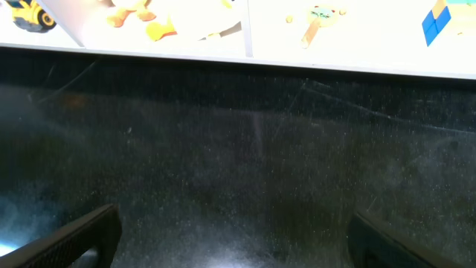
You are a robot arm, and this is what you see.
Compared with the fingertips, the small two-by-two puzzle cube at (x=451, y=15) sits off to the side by 26.5 centimetres to the right.
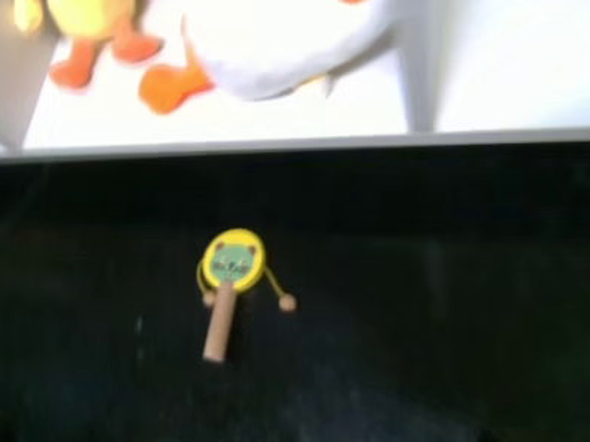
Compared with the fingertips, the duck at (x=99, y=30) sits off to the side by 11.8 centimetres to the left.
